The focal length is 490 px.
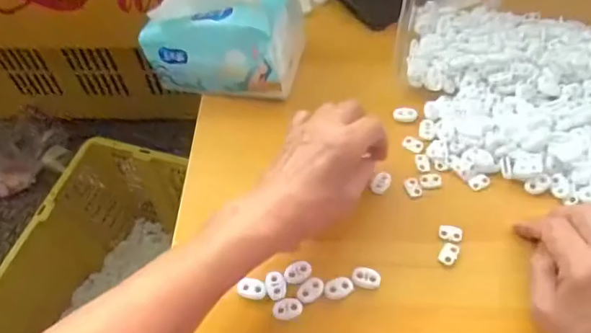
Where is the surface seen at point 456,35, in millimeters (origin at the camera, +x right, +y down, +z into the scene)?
(168, -137, 507)

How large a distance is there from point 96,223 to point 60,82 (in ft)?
1.256

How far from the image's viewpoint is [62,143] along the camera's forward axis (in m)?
1.104

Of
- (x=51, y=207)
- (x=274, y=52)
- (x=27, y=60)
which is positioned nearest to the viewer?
(x=274, y=52)

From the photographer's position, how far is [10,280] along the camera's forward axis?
0.717 meters

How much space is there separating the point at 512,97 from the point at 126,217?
74.4cm

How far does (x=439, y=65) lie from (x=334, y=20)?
0.478 ft

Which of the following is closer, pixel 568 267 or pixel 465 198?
pixel 568 267

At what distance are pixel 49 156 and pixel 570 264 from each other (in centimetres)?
106.9

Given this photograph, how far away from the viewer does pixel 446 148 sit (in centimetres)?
44.5

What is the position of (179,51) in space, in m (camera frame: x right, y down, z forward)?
(-0.114, -0.113, 0.476)

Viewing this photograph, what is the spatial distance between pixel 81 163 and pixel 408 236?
611mm

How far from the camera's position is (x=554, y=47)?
19.10 inches

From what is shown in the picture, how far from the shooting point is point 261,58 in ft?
1.504

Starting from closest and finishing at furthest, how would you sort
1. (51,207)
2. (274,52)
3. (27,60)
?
(274,52) → (51,207) → (27,60)

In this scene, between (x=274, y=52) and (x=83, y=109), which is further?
(x=83, y=109)

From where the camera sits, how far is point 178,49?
47.4 centimetres

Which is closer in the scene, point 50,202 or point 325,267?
point 325,267

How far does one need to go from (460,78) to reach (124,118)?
2.773 ft

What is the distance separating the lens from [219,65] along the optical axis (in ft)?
1.566

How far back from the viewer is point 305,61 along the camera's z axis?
1.855 feet

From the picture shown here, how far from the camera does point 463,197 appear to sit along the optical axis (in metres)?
0.427

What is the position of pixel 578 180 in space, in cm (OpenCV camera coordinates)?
(24.2, 1.2, 41.5)
